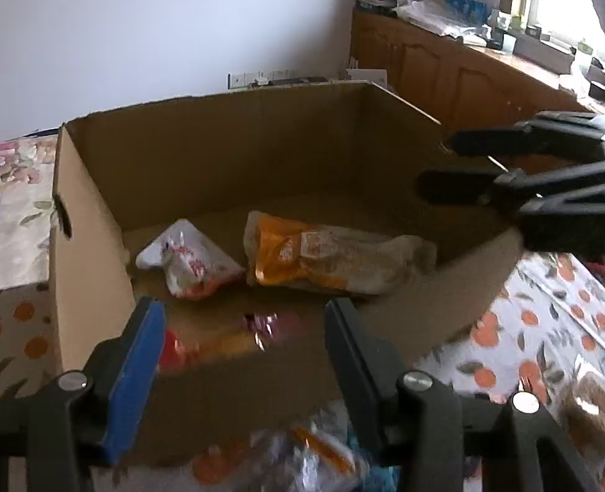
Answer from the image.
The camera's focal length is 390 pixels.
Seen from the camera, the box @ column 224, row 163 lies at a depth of 34.7 cm.
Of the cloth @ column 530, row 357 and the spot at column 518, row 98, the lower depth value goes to the cloth @ column 530, row 357.
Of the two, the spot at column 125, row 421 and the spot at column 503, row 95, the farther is the spot at column 503, row 95.
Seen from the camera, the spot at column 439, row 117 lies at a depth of 166.5 cm.
